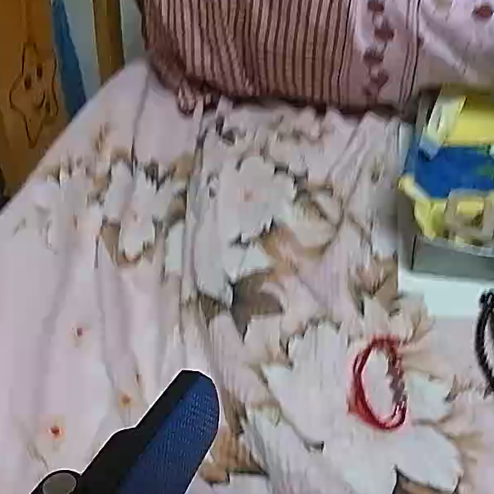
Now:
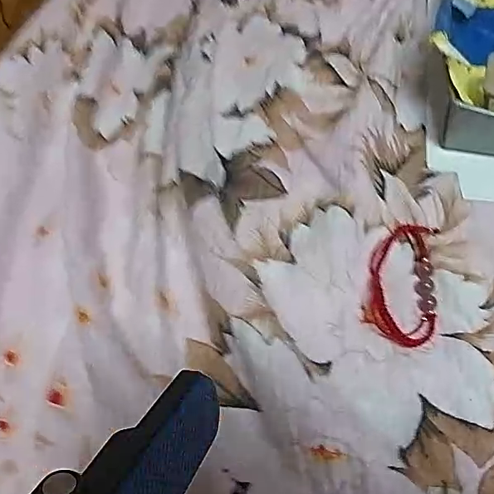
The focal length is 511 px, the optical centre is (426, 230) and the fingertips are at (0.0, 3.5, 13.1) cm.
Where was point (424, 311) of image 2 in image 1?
[397, 404]
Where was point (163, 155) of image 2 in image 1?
[181, 277]
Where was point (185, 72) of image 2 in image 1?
[195, 206]
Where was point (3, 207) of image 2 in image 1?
[43, 308]
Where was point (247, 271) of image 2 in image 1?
[256, 371]
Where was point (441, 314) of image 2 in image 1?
[410, 406]
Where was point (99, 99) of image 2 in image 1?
[122, 223]
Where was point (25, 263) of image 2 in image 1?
[64, 357]
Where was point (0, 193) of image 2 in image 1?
[40, 297]
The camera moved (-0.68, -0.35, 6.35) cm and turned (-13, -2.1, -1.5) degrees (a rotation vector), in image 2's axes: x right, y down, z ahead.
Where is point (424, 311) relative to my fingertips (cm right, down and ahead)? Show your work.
Same point in image 1: (397, 404)
Lens distortion: too large to triangulate
Depth by eye ≈ 22.9 cm
Right of the camera = (x - centre x) × depth / focal length = (424 - 426) × 22.9 / 511 = -0.1 cm
Down from the camera = (y - centre y) × depth / focal length = (311 - 230) × 22.9 / 511 = 3.6 cm
From the fingertips = (right, down, depth) - fingertips = (-0.1, 3.6, 22.9) - (0.0, 3.5, 13.1) = (-0.1, 0.1, 9.8) cm
Between the fingers? no
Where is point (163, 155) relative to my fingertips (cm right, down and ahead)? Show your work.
Same point in image 1: (181, 277)
Lens distortion: too large to triangulate
Depth by eye ≈ 23.7 cm
Right of the camera ≈ -13.6 cm
Down from the camera ≈ -3.9 cm
From the fingertips = (right, down, depth) - fingertips = (-13.6, -3.9, 23.7) - (0.0, 3.5, 13.1) = (-13.6, -7.4, 10.6) cm
Between the fingers? no
